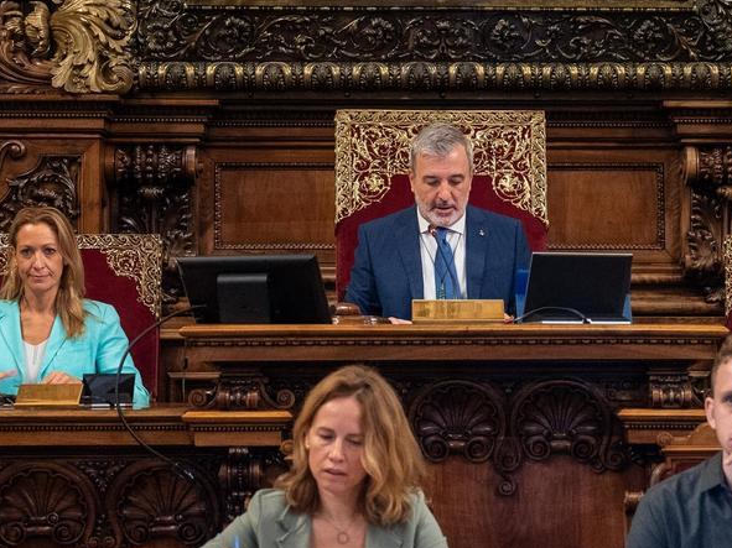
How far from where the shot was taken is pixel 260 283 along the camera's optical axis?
172 inches

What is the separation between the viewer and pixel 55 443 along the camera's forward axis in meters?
4.40

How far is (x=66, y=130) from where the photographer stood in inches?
254

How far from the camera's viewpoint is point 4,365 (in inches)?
215

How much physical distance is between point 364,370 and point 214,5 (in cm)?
338

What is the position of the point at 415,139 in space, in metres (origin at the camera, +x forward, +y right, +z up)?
(5.82, 0.17, 0.46)

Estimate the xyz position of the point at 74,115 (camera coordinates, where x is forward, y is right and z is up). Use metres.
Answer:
(6.44, -1.08, 0.59)

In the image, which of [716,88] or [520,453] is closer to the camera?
[520,453]

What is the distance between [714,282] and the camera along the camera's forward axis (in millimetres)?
6491

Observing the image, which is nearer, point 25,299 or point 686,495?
point 686,495

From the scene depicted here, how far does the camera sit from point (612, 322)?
4.44 meters

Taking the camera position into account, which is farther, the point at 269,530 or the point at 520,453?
the point at 520,453

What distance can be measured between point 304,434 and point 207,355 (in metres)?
0.92

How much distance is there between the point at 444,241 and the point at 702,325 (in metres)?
1.57

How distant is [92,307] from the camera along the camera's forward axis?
564cm

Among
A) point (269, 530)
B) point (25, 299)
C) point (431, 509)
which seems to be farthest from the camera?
point (25, 299)

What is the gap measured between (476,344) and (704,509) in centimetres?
97

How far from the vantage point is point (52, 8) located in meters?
6.71

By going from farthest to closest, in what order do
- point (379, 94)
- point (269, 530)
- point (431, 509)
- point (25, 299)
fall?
point (379, 94) > point (25, 299) > point (431, 509) > point (269, 530)

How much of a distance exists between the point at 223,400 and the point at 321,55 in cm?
254

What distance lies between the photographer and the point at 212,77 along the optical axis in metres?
6.49

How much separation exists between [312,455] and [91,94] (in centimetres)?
336

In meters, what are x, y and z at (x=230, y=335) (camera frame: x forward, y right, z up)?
(4.25, -0.33, -0.15)
